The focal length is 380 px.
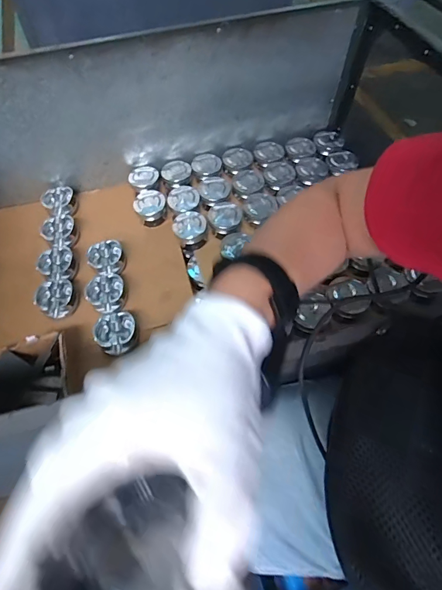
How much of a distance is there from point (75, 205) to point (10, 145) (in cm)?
21.9

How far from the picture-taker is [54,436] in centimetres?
19.6

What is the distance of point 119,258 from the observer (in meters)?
0.893

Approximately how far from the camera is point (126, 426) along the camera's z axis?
184mm

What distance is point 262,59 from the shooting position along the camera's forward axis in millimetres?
848

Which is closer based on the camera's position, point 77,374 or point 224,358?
point 224,358

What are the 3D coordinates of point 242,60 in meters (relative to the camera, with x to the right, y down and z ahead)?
(0.051, -0.566, 0.836)

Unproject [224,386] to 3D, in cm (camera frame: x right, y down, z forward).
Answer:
(0.0, 4.2, 19.6)

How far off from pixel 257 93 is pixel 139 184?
1.303ft

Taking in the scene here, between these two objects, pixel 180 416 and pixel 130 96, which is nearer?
pixel 180 416

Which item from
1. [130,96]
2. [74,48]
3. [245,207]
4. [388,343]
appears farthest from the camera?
[245,207]

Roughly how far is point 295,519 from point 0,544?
0.331 m

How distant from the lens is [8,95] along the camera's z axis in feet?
2.402

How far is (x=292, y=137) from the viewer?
1.058 metres

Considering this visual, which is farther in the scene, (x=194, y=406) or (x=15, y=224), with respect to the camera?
(x=15, y=224)

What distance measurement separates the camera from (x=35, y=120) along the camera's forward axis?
2.620 ft

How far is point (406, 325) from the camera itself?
1.272 feet

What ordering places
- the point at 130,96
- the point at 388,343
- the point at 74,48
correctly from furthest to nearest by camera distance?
the point at 130,96, the point at 74,48, the point at 388,343

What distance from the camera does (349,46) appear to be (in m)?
0.865

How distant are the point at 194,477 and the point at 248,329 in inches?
3.06

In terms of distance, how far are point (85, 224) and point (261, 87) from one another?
0.586 meters

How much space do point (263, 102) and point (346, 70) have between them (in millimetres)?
223

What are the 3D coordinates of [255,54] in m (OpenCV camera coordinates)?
(0.082, -0.577, 0.831)
